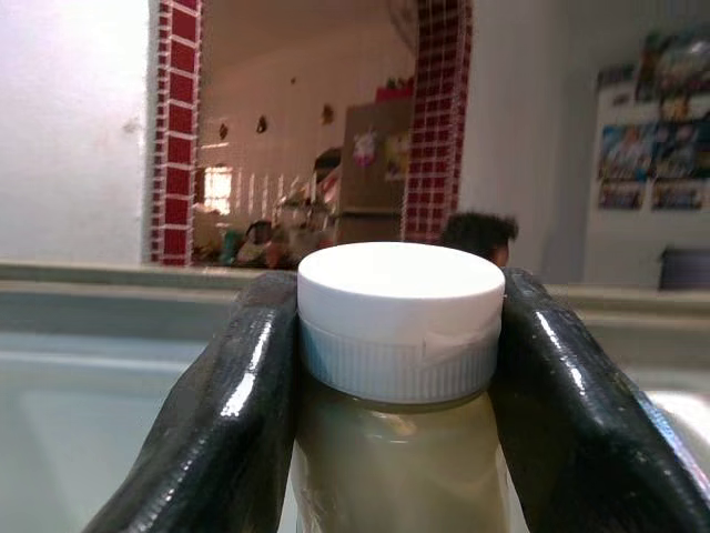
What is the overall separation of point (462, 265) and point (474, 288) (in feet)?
0.045

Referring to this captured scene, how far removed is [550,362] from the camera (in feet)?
0.209

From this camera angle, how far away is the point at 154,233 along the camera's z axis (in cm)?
84.4

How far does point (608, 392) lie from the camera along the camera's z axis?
59mm

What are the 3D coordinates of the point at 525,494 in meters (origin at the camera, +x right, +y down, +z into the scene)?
(0.028, 0.038, 0.073)

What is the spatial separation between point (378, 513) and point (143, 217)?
862 mm

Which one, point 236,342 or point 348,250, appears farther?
point 348,250

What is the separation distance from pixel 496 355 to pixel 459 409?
0.45 inches

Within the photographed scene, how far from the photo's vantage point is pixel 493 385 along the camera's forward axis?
8.0cm

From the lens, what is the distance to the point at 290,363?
0.225 ft

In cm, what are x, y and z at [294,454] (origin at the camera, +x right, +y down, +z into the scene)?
(-1.1, 3.5, 8.1)

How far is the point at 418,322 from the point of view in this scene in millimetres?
66

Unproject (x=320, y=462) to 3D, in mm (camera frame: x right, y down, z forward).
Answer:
(-6, 35, 77)

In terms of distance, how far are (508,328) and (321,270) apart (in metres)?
0.033

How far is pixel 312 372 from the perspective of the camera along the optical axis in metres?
0.074

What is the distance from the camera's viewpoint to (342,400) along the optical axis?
72 mm

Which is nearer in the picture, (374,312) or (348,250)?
(374,312)

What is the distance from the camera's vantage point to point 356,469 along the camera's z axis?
73 millimetres

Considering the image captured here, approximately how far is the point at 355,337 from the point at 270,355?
0.043 ft
